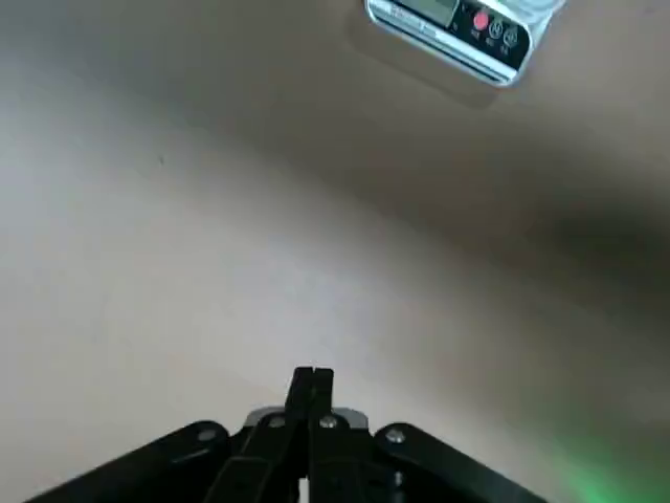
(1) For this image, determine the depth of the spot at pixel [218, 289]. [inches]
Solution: 15.5
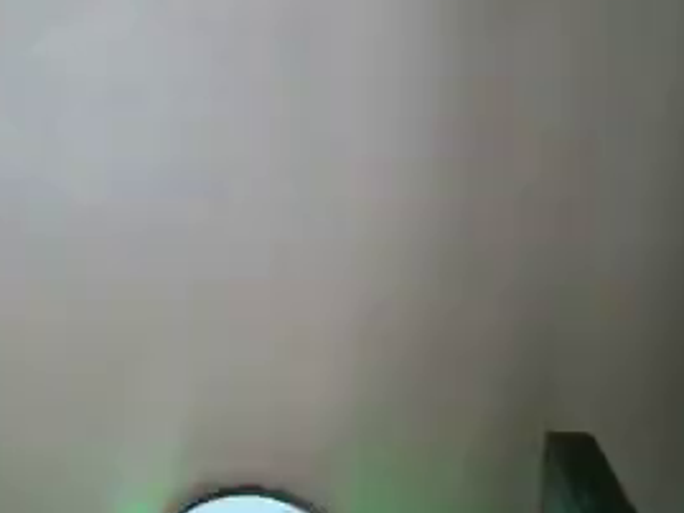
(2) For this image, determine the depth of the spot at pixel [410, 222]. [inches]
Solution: 27.3
